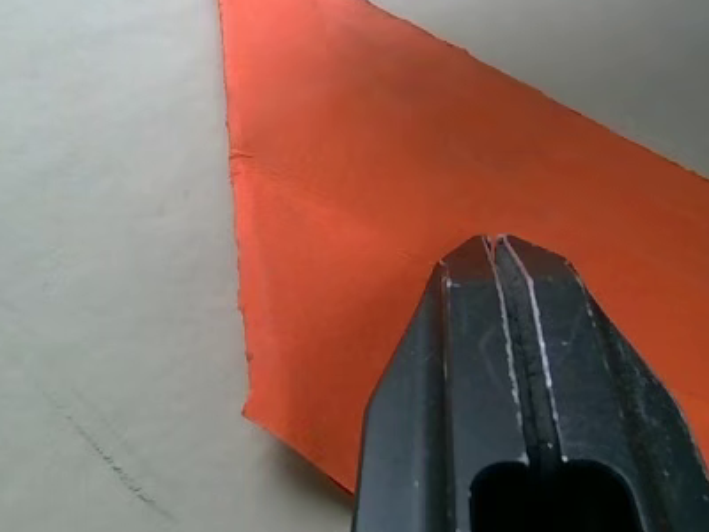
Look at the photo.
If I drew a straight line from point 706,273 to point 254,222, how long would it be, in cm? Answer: About 6.8 cm
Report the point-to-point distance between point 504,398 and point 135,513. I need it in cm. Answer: About 5.4 cm
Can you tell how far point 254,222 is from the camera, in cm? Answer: About 10.4 cm
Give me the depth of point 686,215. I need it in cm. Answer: About 10.6 cm
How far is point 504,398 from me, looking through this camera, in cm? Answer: About 6.2 cm
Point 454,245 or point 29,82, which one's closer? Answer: Point 454,245
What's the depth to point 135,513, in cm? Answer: About 9.3 cm
